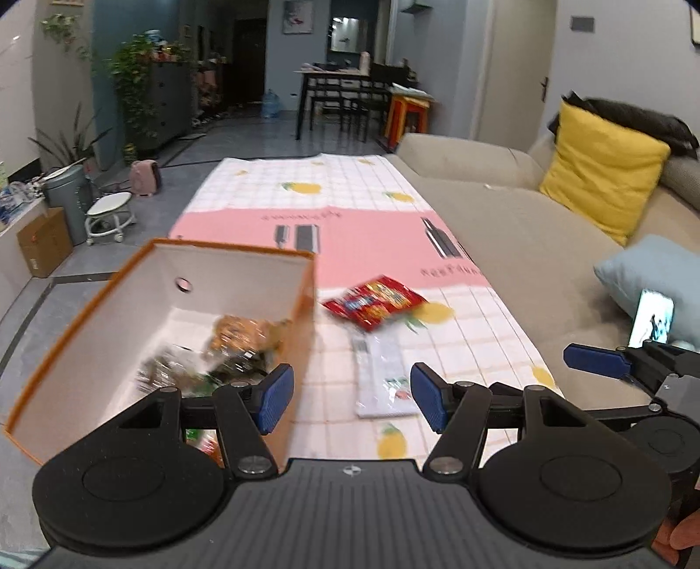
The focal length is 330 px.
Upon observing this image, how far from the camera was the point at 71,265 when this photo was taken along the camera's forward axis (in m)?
1.128

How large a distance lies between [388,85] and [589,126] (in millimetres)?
2538

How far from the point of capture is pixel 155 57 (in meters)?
2.035

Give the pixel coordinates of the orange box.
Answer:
(302, 315)

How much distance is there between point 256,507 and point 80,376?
0.308 m

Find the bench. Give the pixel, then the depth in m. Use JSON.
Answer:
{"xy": [477, 315], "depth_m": 0.457}

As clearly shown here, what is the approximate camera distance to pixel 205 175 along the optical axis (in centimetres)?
206.6

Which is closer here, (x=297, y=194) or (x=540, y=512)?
(x=540, y=512)

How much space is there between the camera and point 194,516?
0.042 meters

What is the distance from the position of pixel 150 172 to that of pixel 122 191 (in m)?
0.364

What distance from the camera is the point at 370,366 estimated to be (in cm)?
36.5

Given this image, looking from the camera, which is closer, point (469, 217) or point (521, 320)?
point (521, 320)

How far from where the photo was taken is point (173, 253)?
1.171 feet

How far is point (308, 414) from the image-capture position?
0.317 m

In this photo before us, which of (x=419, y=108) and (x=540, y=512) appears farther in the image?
(x=419, y=108)

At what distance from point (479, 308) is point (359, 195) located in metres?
0.451

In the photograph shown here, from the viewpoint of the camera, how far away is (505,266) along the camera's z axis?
0.588 metres

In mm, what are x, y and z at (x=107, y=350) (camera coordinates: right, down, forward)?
(-261, 61, 274)

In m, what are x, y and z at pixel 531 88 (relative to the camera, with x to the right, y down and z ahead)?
(1.571, -1.784, 2.115)
